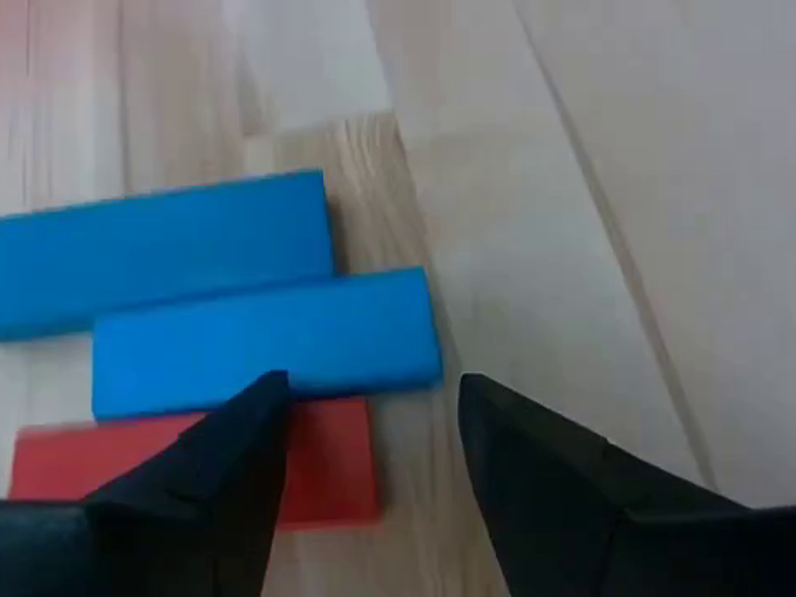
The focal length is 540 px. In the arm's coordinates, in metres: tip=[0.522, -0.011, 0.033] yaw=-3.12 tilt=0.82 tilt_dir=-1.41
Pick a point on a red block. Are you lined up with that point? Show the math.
Red block: pixel (340, 463)
Spot straight below the gripper: (378, 401)
Offset right in the picture ≈ -0.008 m
Offset up in the picture ≈ -0.013 m
Picture right, in the arm's axes = (cos(yaw), sin(yaw)) = (cos(-3.12), sin(-3.12)) = (-1.000, -0.022)
Picture up, in the arm's axes = (-sin(yaw), cos(yaw)) = (0.022, -1.000)
Move = offset right * picture right + offset up * picture up = -0.008 * (-1.000, -0.022) + (-0.013) * (0.022, -1.000) = (0.008, 0.013) m
New position = tip + move = (0.522, -0.011) + (0.008, 0.013) = (0.530, 0.002) m
Distance to move = sqrt(0.008^2 + 0.013^2) = 0.015 m
Lined up (within 0.02 m)? 0.015 < 0.02, so yes
